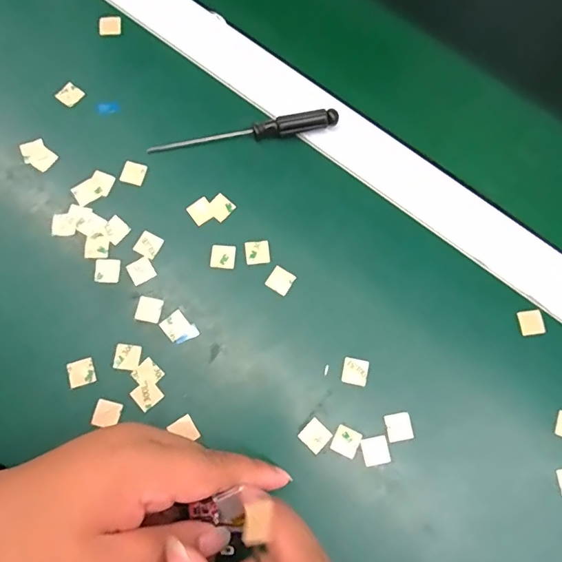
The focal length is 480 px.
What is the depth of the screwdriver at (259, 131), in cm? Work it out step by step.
Edge pixels: (147, 153), (338, 116)
True size parallel to the image plane ≈ 13.5 cm
Apparent size = √((338 - 147)² + (153 - 116)²) = 195 px
Distance = focal length × true size / apparent size = 480 × 13.5 / 195 = 33.2 cm
